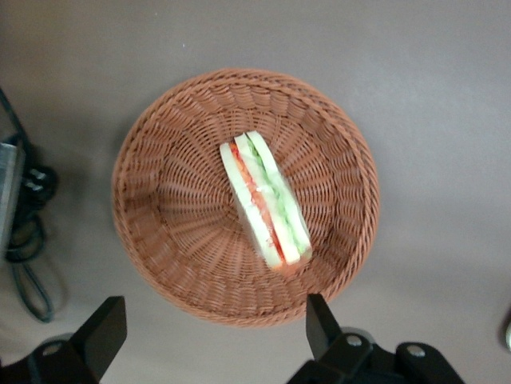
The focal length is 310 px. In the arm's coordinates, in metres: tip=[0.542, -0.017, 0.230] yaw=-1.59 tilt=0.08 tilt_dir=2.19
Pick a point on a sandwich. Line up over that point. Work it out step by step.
Sandwich: pixel (268, 206)
Where the gripper would land: (251, 226)
Gap right in the image ≈ 0.016 m
Gap up in the image ≈ 0.017 m
Image right, in the arm's axes = (cos(yaw), sin(yaw)) = (cos(-1.59), sin(-1.59)) = (-0.019, -1.000)
Image up, in the arm's axes = (-sin(yaw), cos(yaw)) = (1.000, -0.019)
Move = gap right · image right + gap up · image up = 0.016 · (-0.019, -1.000) + 0.017 · (1.000, -0.019) = (0.017, -0.016) m
New position = tip + move = (0.542, -0.017) + (0.017, -0.016) = (0.559, -0.033) m
Distance to move = √(0.017² + (-0.016)²) = 0.023 m
Already lined up (within 0.02 m)? 0.023 ≥ 0.02, so no
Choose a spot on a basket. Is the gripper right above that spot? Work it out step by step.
Basket: pixel (185, 242)
Where the gripper would land: (251, 226)
Gap right in the image ≈ -0.093 m
Gap up in the image ≈ -0.054 m
Image right, in the arm's axes = (cos(yaw), sin(yaw)) = (cos(-1.59), sin(-1.59)) = (-0.019, -1.000)
Image up, in the arm's axes = (-sin(yaw), cos(yaw)) = (1.000, -0.019)
Move = gap right · image right + gap up · image up = -0.093 · (-0.019, -1.000) + (-0.054) · (1.000, -0.019) = (-0.052, 0.094) m
New position = tip + move = (0.542, -0.017) + (-0.052, 0.094) = (0.490, 0.077) m
Distance to move = √((-0.052)² + 0.094²) = 0.107 m
Lined up (within 0.02 m)? 0.107 ≥ 0.02, so no
